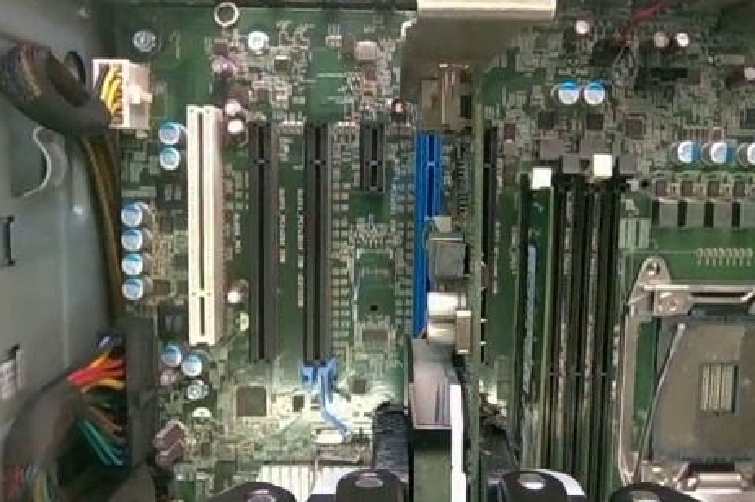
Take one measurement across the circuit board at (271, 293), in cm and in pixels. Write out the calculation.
Actual span ≈ 17.3 cm
Endpoints: (263, 12), (277, 465)
Span in pixels = √((277 - 263)² + (465 - 12)²) = 453 px
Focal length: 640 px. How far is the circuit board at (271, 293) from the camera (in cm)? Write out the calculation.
Distance = focal length × actual span / span in pixels = 640 × 17.3 / 453 = 24.4 cm
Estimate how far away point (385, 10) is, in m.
0.24
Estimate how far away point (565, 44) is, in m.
0.24
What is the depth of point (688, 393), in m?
0.25
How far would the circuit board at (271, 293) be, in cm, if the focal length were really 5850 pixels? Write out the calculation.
Distance = focal length × actual span / span in pixels = 5850 × 17.3 / 453 = 223.4 cm
